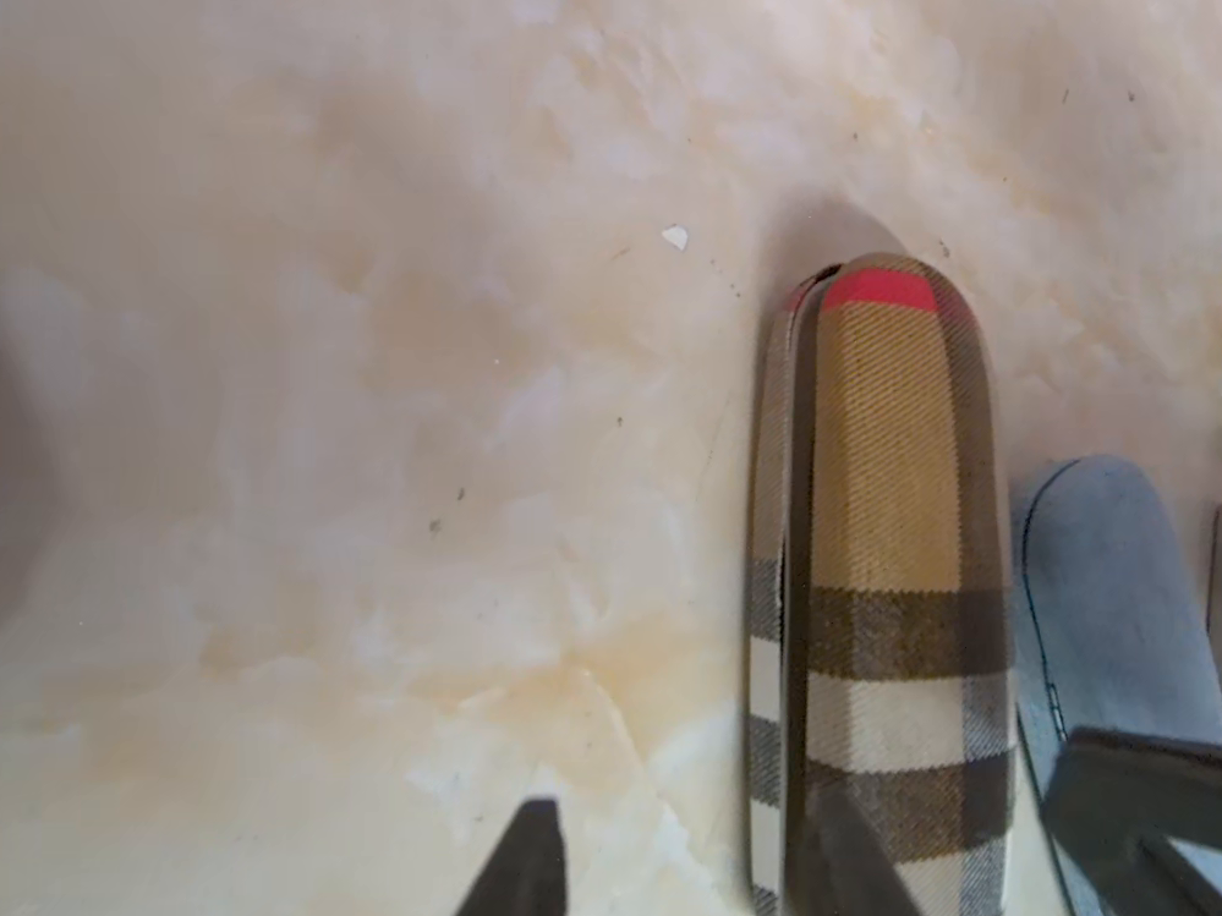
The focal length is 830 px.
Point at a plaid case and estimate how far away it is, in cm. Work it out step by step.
Position in the image: (876, 488)
Edges: (749, 627), (1005, 623)
Apparent size = √((1005 − 749)² + (627 − 623)²) = 256 px
True size ≈ 5.7 cm
Distance = focal length × true size ÷ apparent size = 830 × 5.7 ÷ 256 = 18.5 cm
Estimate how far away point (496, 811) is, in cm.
16.0
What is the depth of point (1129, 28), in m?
0.33
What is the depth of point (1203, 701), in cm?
23.4
